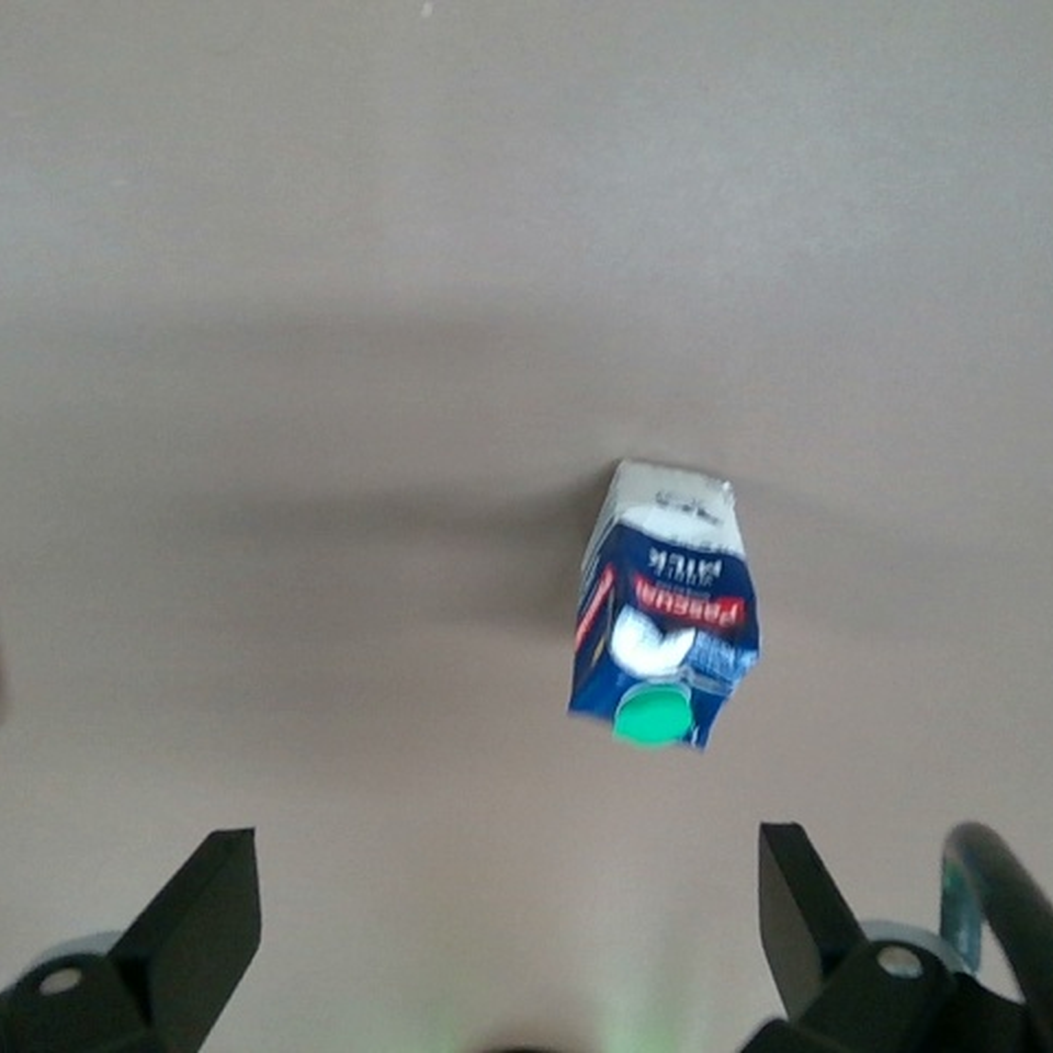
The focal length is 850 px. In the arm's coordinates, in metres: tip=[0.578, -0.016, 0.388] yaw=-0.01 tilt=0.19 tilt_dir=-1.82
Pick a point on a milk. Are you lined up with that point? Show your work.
Milk: pixel (661, 626)
Going straight down, the gripper lands at: (568, 441)
Gap right in the picture ≈ 0.045 m
Gap up in the picture ≈ -0.042 m
Picture right, in the arm's axes = (cos(yaw), sin(yaw)) = (cos(-0.01), sin(-0.01)) = (1.000, -0.010)
Picture up, in the arm's axes = (-sin(yaw), cos(yaw)) = (0.010, 1.000)
Move = gap right × picture right + gap up × picture up = 0.045 × (1.000, -0.010) + (-0.042) × (0.010, 1.000) = (0.045, -0.042) m
Goal = tip + move = (0.578, -0.016) + (0.045, -0.042) = (0.623, -0.058) m
Length of the move = √(0.045² + (-0.042)²) = 0.062 m
Lined up (within 0.02 m)? 0.062 ≥ 0.02, so no
